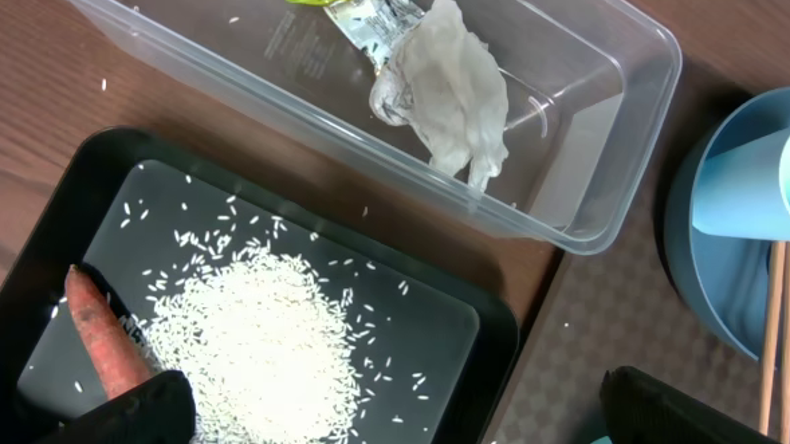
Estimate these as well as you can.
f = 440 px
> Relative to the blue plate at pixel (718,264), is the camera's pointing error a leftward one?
Yes.
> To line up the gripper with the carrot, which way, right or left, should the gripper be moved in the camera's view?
Left.
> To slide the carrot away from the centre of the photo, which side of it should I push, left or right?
Right.
